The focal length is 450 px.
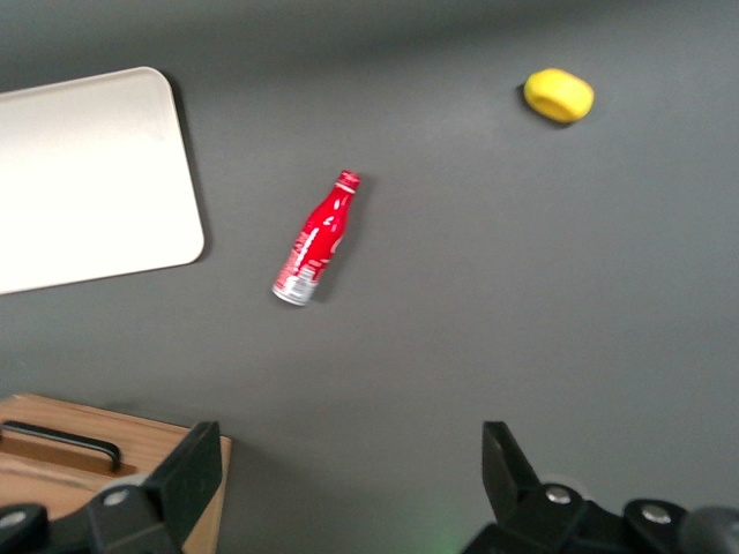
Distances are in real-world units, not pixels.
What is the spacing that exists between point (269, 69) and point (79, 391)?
0.553 metres

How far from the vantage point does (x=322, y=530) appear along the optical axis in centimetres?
68.2

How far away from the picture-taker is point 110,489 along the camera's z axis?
97 mm

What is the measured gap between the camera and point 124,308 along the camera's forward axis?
64.8cm

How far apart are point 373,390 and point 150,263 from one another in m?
0.369

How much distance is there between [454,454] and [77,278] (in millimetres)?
609

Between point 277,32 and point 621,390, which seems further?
point 621,390

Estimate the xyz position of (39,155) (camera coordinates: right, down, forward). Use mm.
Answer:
(-472, -173, 621)

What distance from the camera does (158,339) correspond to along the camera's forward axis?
0.652m

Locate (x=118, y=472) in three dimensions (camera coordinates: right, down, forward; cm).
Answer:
(-31.6, 24.1, 54.3)

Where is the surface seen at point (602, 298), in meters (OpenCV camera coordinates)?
(0.315, 0.029, 0.613)

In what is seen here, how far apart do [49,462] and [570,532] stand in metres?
0.658

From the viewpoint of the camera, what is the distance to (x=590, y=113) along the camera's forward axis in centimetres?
58.0

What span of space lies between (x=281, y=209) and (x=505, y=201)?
12.07 inches

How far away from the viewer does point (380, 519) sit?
2.215 feet

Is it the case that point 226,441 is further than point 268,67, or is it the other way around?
point 226,441

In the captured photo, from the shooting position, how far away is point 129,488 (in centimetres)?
10.1

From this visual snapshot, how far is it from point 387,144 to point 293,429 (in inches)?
17.05

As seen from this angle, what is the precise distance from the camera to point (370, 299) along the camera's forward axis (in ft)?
2.063

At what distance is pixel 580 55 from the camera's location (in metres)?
0.571

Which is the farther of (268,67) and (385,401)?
(385,401)
